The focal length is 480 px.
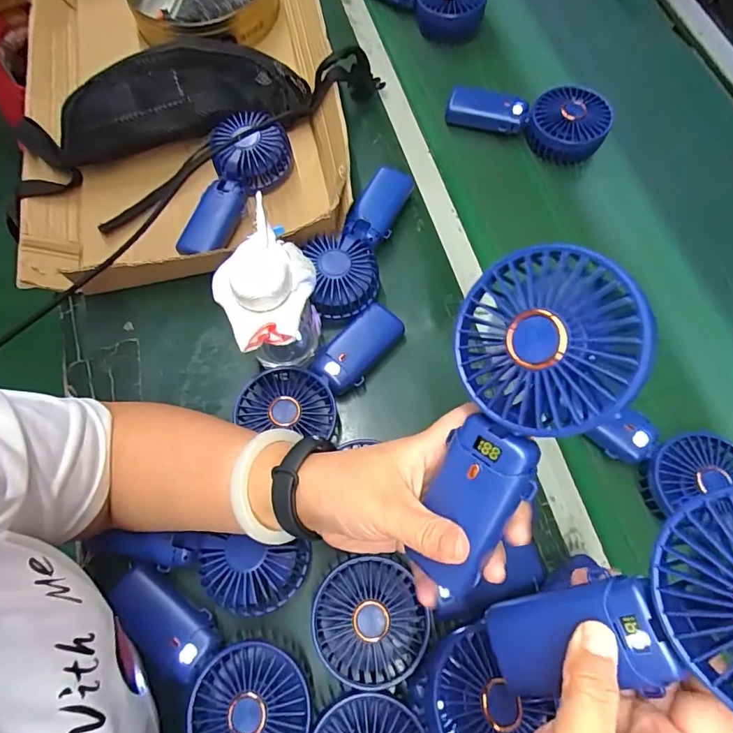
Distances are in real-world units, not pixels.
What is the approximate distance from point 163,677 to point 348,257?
0.376 metres

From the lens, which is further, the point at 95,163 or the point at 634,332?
the point at 95,163

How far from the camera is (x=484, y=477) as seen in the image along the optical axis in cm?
24.7

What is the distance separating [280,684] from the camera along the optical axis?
350 mm

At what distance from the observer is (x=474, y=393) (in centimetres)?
24.6

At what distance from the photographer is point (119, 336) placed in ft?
1.559

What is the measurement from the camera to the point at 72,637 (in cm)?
24.6

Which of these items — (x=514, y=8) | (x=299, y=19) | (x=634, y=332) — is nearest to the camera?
(x=634, y=332)

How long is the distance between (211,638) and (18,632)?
0.171 meters

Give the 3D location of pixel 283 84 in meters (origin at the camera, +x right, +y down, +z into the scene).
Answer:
(-0.093, -0.316, 0.527)

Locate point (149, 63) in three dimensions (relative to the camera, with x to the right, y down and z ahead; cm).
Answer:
(-22.6, -31.6, 48.5)

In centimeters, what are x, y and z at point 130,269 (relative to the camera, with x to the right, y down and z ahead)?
(-22.5, -9.3, 44.9)

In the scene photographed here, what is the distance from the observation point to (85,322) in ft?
1.561

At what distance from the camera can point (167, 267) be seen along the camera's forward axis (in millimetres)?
457

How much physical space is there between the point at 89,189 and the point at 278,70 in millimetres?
246

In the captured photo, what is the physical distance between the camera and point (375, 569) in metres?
0.398

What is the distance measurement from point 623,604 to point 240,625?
30.2cm

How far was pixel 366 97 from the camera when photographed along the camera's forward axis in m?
0.586

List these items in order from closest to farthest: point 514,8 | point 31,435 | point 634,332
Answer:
point 634,332, point 31,435, point 514,8

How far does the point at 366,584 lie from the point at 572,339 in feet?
0.914

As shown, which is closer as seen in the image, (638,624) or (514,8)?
(638,624)

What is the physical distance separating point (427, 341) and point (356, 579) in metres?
0.231

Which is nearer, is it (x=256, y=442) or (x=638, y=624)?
(x=638, y=624)
